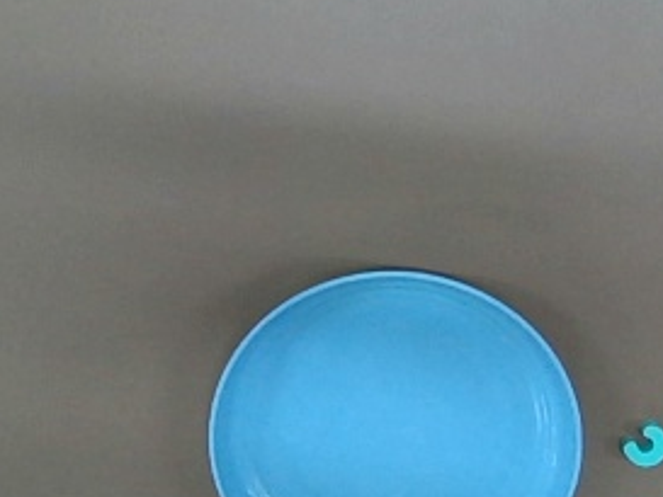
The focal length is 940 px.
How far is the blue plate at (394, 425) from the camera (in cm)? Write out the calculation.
Physical size ≈ 19.7 cm
Edge pixels: (210, 441), (581, 441)
Apparent size = 581 - 210 = 371 px
Distance = focal length × physical size / apparent size = 940 × 19.7 / 371 = 49.9 cm
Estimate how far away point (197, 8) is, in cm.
47.3
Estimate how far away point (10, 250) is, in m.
0.505
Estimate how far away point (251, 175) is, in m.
0.492
